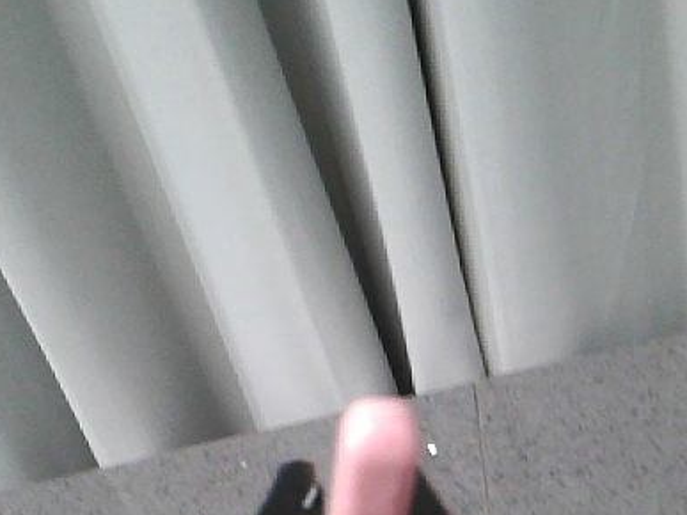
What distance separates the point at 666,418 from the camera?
1.343 feet

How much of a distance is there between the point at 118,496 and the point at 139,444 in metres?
0.040

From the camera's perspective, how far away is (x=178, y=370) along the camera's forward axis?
52.3cm

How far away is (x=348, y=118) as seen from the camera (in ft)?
1.428

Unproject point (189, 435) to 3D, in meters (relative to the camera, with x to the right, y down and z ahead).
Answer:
(-0.095, 0.110, 0.535)

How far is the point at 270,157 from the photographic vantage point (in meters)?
0.431

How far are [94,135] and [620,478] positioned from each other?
313 mm

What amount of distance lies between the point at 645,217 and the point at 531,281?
0.072 meters

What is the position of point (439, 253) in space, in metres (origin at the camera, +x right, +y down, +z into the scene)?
(0.050, -0.002, 0.460)

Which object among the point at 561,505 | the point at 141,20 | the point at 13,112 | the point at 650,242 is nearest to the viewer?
the point at 561,505

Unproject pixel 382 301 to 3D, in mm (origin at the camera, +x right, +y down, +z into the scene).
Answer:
(22, 25, 491)

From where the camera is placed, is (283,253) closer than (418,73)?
No

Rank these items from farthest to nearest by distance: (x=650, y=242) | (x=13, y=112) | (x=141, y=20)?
(x=650, y=242), (x=13, y=112), (x=141, y=20)

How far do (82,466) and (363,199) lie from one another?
0.261 metres

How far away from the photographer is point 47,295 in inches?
18.86

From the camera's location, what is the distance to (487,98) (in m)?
0.420

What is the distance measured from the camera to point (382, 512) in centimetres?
8.1

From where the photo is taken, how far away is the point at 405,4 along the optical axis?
1.344 ft

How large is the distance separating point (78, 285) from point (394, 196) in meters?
0.182

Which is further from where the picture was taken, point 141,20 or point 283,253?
point 283,253

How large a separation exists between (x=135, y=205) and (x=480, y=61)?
20.2cm

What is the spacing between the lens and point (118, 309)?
1.628 feet

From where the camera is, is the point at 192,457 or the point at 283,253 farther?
the point at 192,457
